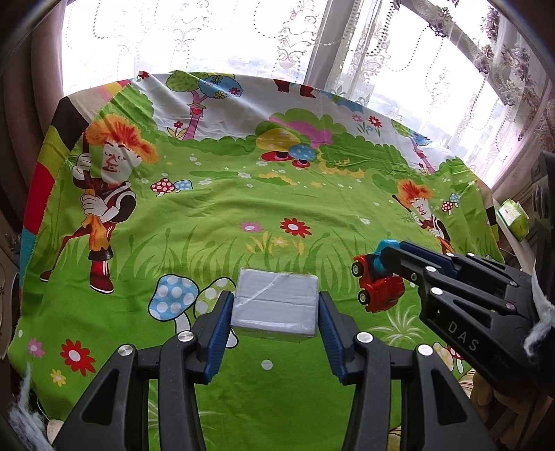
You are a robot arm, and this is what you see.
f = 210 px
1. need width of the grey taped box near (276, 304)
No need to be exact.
4 centimetres
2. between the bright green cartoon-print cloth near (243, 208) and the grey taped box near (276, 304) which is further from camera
The bright green cartoon-print cloth
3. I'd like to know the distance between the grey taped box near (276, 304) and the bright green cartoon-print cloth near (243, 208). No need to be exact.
19 centimetres
